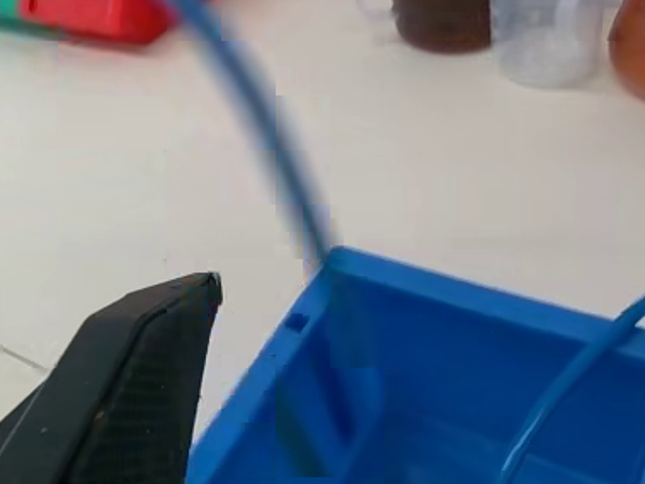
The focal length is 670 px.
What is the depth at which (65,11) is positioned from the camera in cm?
56.9

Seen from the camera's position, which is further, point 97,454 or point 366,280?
point 366,280

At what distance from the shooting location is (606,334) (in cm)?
17.7

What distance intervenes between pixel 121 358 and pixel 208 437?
0.126 meters

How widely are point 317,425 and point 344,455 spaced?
0.029 metres

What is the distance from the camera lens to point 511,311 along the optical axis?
196 millimetres

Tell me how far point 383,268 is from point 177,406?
141 mm

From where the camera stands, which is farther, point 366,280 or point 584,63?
point 584,63

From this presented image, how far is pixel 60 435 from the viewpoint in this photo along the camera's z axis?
0.210ft

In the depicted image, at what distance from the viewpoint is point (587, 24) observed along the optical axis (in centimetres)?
40.8

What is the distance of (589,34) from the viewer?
0.413 m

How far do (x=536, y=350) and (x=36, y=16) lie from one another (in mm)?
545

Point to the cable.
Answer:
[240,79]

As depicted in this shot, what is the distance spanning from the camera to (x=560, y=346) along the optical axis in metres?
0.188

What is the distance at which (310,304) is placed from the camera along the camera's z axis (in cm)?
21.5

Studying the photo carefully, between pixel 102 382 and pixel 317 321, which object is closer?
pixel 102 382

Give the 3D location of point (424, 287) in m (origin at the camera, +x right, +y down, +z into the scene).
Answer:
(0.032, 0.014, 0.210)

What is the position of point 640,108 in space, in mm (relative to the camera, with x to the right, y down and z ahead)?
(195, -82, 394)
